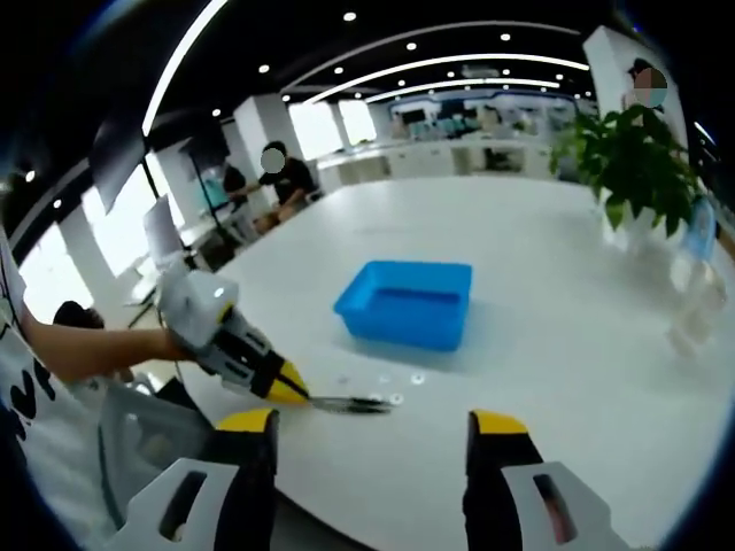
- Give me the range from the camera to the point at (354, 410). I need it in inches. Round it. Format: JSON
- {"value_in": 10}
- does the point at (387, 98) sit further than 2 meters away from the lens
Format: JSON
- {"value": true}
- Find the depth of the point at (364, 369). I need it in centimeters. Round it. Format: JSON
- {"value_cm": 30}
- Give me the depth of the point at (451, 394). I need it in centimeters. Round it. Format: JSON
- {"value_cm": 24}
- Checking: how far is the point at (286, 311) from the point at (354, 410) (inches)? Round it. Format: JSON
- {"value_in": 10}
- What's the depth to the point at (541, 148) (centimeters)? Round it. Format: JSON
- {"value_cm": 163}
